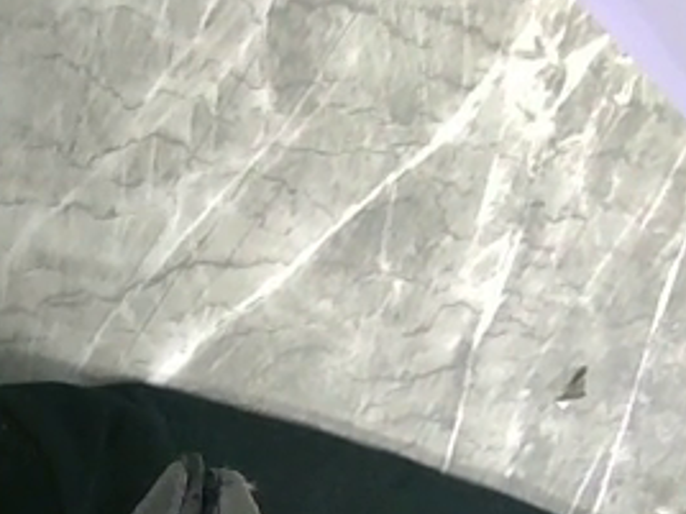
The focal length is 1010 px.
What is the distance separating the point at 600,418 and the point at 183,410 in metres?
0.183

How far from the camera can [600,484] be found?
34.6 cm

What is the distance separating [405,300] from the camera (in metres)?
0.243

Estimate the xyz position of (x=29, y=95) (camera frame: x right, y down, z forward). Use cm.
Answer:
(-5.0, -2.6, 15.9)

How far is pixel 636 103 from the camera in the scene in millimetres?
301

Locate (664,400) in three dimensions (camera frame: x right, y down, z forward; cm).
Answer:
(11.4, 5.2, 36.6)

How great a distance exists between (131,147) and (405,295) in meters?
0.089

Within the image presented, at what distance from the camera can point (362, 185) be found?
223 millimetres

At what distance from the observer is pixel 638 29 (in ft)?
0.947

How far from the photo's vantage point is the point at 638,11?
0.926 feet

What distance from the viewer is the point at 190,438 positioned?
196 millimetres

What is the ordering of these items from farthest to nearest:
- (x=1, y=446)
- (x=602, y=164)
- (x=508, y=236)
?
(x=602, y=164), (x=508, y=236), (x=1, y=446)

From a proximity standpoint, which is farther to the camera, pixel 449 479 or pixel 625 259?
pixel 625 259

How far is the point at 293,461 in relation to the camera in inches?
8.70

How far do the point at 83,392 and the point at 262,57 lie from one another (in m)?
0.071

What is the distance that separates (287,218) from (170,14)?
0.050 m

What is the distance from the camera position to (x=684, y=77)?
12.37 inches

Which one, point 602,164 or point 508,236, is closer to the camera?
point 508,236

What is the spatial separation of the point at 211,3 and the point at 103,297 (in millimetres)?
56

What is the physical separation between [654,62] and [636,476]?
0.493 feet

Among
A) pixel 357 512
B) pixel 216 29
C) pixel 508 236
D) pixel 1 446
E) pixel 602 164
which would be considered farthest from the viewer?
pixel 602 164

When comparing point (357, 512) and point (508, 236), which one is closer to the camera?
point (357, 512)

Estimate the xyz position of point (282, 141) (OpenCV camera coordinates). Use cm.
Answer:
(-1.2, -2.2, 20.2)
